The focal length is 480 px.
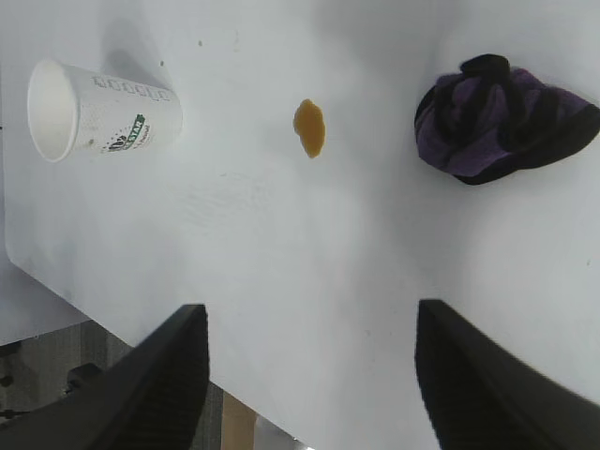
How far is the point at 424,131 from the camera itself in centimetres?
28.7

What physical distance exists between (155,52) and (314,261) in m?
0.27

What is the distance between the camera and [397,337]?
1.129 feet

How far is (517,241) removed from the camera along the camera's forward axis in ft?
0.96

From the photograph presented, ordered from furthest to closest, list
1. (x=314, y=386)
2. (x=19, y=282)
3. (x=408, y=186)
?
1. (x=19, y=282)
2. (x=314, y=386)
3. (x=408, y=186)

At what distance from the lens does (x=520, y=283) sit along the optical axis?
0.967 feet

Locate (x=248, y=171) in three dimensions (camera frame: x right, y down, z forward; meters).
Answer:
(-0.047, -0.038, 0.419)

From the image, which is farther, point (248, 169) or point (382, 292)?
point (248, 169)

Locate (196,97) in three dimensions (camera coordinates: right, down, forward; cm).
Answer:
(-10.0, -11.0, 45.3)

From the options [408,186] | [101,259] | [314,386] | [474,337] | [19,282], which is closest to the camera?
[474,337]

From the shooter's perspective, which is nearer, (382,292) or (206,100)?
(382,292)

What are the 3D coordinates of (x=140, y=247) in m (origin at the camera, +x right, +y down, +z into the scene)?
(-0.174, 0.035, 0.516)

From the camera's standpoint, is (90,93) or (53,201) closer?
(90,93)

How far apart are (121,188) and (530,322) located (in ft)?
1.39

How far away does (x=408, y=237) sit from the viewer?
0.34 metres

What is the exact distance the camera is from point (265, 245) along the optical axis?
41.2 cm

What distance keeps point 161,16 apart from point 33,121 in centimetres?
17.3

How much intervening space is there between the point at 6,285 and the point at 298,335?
0.66 metres

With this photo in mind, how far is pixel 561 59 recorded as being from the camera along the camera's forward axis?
0.901ft

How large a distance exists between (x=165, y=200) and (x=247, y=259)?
0.399ft

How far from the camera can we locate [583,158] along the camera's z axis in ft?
0.89

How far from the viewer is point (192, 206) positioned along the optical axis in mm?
465
